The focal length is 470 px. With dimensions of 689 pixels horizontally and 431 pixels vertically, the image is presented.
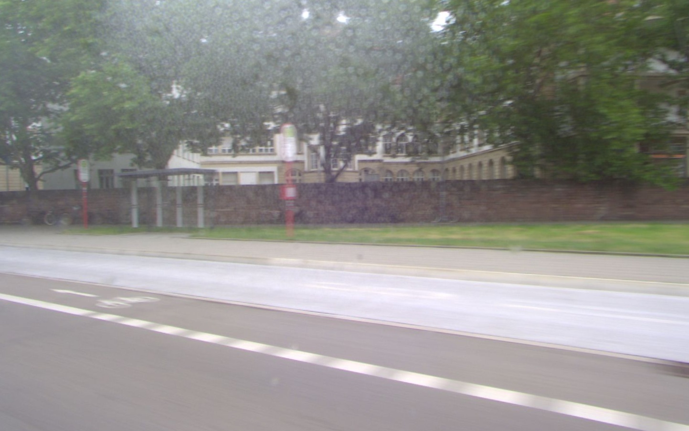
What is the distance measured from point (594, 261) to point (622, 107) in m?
16.7

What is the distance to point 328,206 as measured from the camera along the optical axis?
89.1ft

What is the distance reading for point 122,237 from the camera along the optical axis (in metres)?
18.7

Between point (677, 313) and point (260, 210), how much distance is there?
77.1 feet

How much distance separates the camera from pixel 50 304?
303 inches

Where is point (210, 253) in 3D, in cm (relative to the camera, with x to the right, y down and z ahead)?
(-367, 98, 1290)

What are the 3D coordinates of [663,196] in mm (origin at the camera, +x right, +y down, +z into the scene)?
(17791, -1032, 26144)

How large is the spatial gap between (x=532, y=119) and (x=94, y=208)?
87.9ft

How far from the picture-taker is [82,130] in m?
23.9

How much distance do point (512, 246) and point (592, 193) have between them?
697 inches

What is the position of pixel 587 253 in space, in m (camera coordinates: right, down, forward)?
(5.34, 0.79, 10.31)

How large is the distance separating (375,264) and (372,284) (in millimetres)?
1244

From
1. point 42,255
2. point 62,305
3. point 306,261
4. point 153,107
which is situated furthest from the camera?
point 153,107

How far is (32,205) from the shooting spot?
31.4m

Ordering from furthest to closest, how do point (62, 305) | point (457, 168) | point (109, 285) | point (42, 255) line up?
point (457, 168) > point (42, 255) > point (109, 285) > point (62, 305)

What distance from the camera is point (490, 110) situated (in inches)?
880

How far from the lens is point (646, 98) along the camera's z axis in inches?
1071

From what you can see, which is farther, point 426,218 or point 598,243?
point 426,218

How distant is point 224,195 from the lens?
28.1 metres

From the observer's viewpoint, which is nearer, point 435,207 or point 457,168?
point 435,207

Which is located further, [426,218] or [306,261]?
[426,218]

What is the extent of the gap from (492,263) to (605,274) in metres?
2.15

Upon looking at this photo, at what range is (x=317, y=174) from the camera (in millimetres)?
55899
